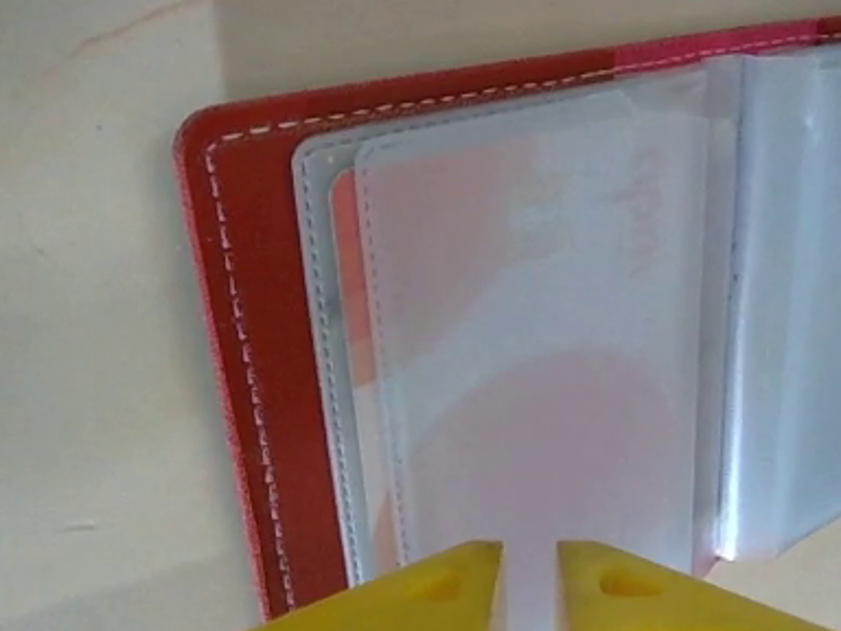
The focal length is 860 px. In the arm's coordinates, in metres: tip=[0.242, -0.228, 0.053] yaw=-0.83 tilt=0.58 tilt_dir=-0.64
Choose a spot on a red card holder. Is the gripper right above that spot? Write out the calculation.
Red card holder: pixel (235, 154)
Going straight down, the gripper lands at: (416, 464)
Error right in the picture ~ -0.018 m
Error up in the picture ~ 0.045 m
Picture right, in the arm's axes = (cos(yaw), sin(yaw)) = (cos(-0.83), sin(-0.83)) = (0.675, -0.738)
Picture up, in the arm's axes = (-sin(yaw), cos(yaw)) = (0.738, 0.675)
Move = error right * picture right + error up * picture up = -0.018 * (0.675, -0.738) + 0.045 * (0.738, 0.675) = (0.021, 0.044) m
New position = tip + move = (0.242, -0.228) + (0.021, 0.044) = (0.263, -0.184) m
Distance to move = sqrt(0.021**2 + 0.044**2) = 0.049 m
Lined up (within 0.02 m)? 0.049 >= 0.02, so no
